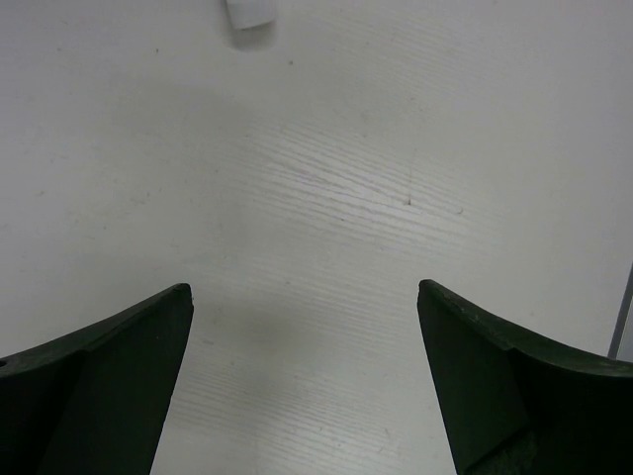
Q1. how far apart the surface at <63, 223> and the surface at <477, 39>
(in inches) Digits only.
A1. 12

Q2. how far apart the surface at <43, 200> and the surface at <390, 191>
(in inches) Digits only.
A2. 9

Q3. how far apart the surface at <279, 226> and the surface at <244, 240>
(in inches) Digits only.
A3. 1

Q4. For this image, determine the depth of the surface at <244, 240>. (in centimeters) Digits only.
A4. 26

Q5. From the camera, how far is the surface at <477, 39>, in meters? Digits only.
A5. 0.27

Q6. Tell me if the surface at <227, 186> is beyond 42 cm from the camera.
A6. no

